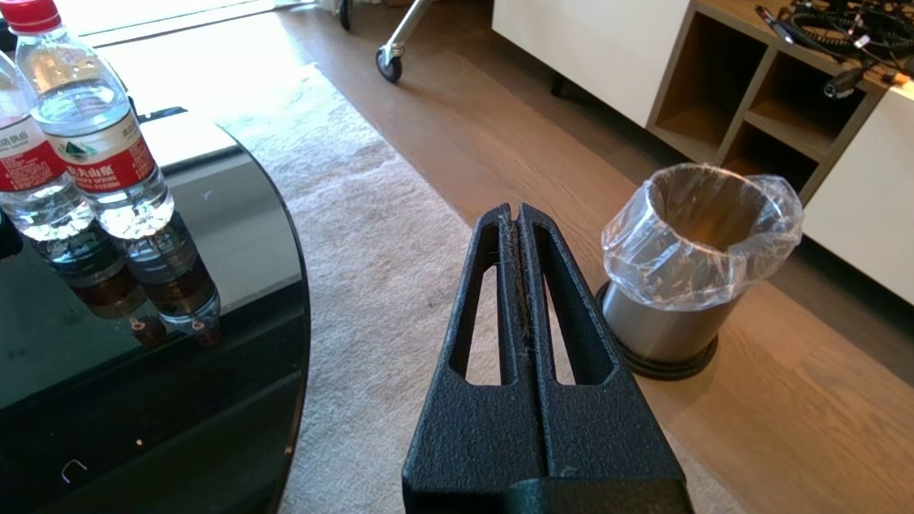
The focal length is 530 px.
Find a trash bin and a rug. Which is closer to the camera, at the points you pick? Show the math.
Trash bin: at (661, 296), depth ≈ 70.0 cm
Rug: at (383, 233), depth ≈ 112.5 cm
Comparison: 70.0 < 112.5
Closer to the camera: trash bin
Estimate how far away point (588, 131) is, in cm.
144.2
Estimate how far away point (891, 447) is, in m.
0.862
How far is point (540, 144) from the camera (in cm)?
138.7
